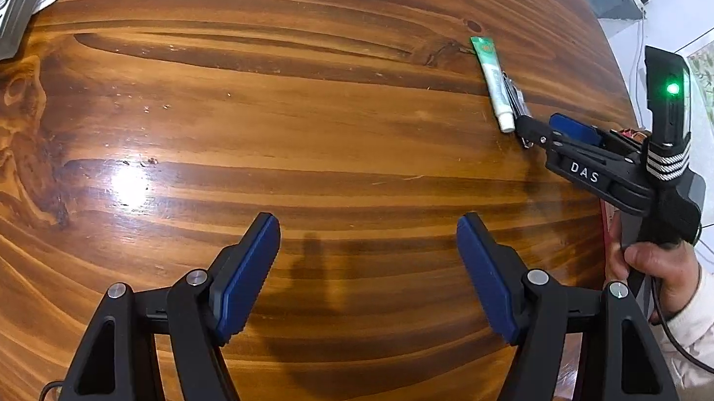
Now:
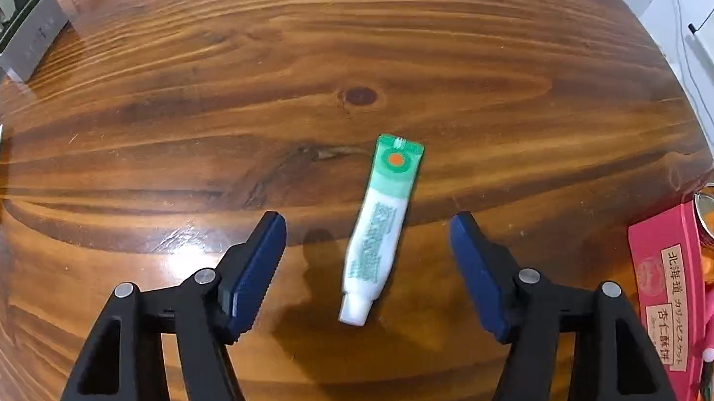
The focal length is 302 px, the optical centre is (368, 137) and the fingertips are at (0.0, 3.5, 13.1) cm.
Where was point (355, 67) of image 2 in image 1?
[468, 9]
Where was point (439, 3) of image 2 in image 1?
out of view
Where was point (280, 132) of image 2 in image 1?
[437, 30]
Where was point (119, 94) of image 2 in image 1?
out of view
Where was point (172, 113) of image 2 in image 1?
out of view
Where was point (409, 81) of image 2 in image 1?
[494, 27]
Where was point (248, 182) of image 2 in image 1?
[425, 52]
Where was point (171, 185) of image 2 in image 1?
[368, 39]
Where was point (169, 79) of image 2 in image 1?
out of view
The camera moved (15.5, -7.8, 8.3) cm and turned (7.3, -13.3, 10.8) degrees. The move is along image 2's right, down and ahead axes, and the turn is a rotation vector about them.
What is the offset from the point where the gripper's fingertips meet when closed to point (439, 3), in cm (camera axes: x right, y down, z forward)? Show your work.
Same point in image 1: out of view, so can't triangulate
Depth ~ 23.2 cm
Right of the camera ~ 6.0 cm
Down from the camera ~ -11.4 cm
From the fingertips = (right, down, depth) - fingertips = (6.0, -11.4, 23.2) - (0.0, 3.5, 13.1) = (6.0, -14.9, 10.1) cm
If I closed now, would that point be between the fingertips? no
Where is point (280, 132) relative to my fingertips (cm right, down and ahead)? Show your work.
Same point in image 1: (437, 30)
Lens distortion: small
Corrected for the turn = (437, 30) rotated by (-7.3, 13.3, -10.8) degrees = (492, 47)
Shift in x = 492 - 280 = 212 px
Pixels from centre = 492 - 368 = 124 px
Depth = (focal length * move right - pixels from centre * move ahead) / shift = (302 * 15.5 - 124 * 8.3) / 212 = (4681 - 1029.2) / 212 = 3651.8 / 212 = 17.2 cm
Right of the camera = (x - centre x) * depth / focal length = (280 - 368) * 17.2 / 302 = -5.0 cm
Down from the camera = (y - centre y) * depth / focal length = (132 - 137) * 17.2 / 302 = -0.3 cm
From the fingertips = (right, down, depth) - fingertips = (-5.0, -0.3, 17.2) - (0.0, 3.5, 13.1) = (-5.0, -3.8, 4.1) cm
If I closed now, would that point be between the fingertips? no
